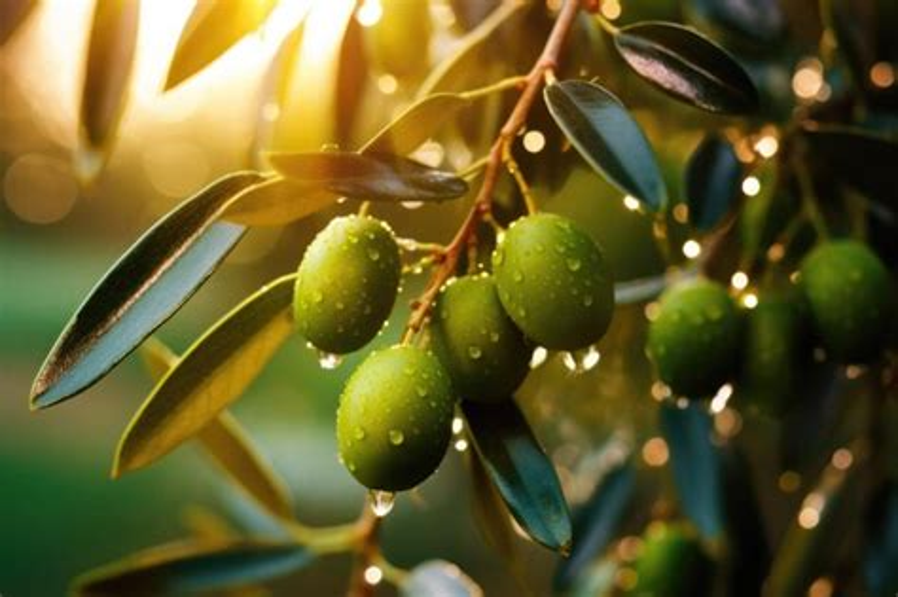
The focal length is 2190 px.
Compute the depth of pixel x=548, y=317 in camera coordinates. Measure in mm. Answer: approx. 361 mm
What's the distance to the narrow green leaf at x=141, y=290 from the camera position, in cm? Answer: approx. 37 cm
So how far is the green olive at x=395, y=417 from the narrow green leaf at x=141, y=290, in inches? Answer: approx. 2 in
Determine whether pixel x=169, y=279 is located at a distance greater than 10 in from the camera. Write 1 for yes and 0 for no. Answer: 1
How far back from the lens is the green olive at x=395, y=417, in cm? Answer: approx. 36 cm
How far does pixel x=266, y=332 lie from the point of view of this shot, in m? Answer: approx. 0.41 m
